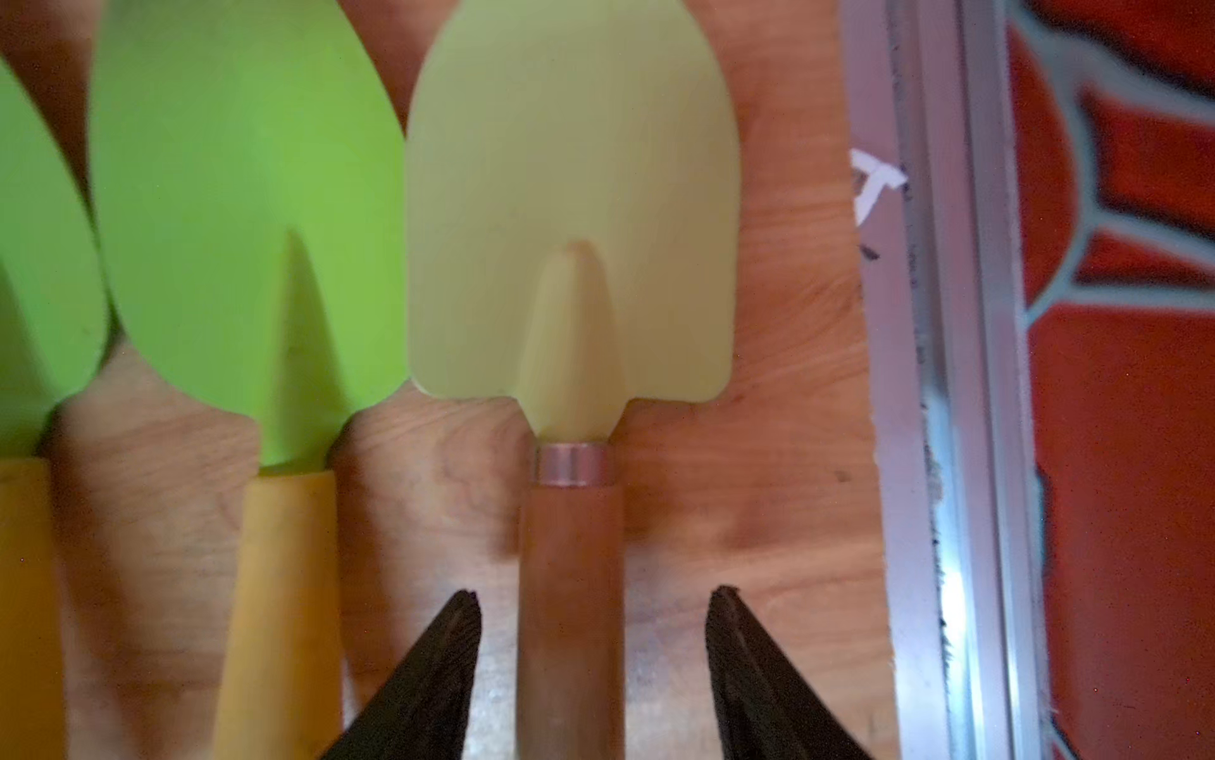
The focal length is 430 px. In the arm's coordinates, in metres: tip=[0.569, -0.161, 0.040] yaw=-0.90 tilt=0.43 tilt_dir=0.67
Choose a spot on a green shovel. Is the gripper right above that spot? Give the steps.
Green shovel: at (243, 230)
Where the gripper would land: (597, 613)
Offset right in the picture: about -0.079 m
Offset up in the picture: about 0.079 m
Picture right, in the arm's axes = (cos(yaw), sin(yaw)) = (cos(-0.90), sin(-0.90)) = (0.622, -0.783)
Picture up, in the arm's axes = (-sin(yaw), cos(yaw)) = (0.783, 0.622)
Move = offset right * picture right + offset up * picture up = -0.079 * (0.622, -0.783) + 0.079 * (0.783, 0.622) = (0.013, 0.111) m
Target = tip + move = (0.569, -0.161) + (0.013, 0.111) = (0.582, -0.050) m
Length of the move = sqrt(0.013^2 + 0.111^2) = 0.112 m
Lined up (within 0.02 m)? 0.112 >= 0.02, so no
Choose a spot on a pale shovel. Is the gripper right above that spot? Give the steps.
Pale shovel: at (573, 263)
Where the gripper would land: (597, 613)
Offset right in the picture: about -0.006 m
Offset up in the picture: about 0.073 m
Picture right, in the arm's axes = (cos(yaw), sin(yaw)) = (cos(-0.90), sin(-0.90)) = (0.622, -0.783)
Picture up, in the arm's axes = (-sin(yaw), cos(yaw)) = (0.783, 0.622)
Move = offset right * picture right + offset up * picture up = -0.006 * (0.622, -0.783) + 0.073 * (0.783, 0.622) = (0.053, 0.050) m
Target = tip + move = (0.569, -0.161) + (0.053, 0.050) = (0.622, -0.111) m
Length of the move = sqrt(0.053^2 + 0.050^2) = 0.073 m
Lined up (within 0.02 m)? 0.073 >= 0.02, so no
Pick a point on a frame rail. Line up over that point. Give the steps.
Frame rail: at (947, 396)
Where the gripper would land: (597, 613)
Offset right in the picture: about 0.117 m
Offset up in the picture: about 0.041 m
Picture right, in the arm's axes = (cos(yaw), sin(yaw)) = (cos(-0.90), sin(-0.90)) = (0.622, -0.783)
Picture up, in the arm's axes = (-sin(yaw), cos(yaw)) = (0.783, 0.622)
Move = offset right * picture right + offset up * picture up = 0.117 * (0.622, -0.783) + 0.041 * (0.783, 0.622) = (0.105, -0.066) m
Target = tip + move = (0.569, -0.161) + (0.105, -0.066) = (0.674, -0.227) m
Length of the move = sqrt(0.105^2 + (-0.066)^2) = 0.124 m
Already lined up (within 0.02 m)? 0.124 >= 0.02, so no
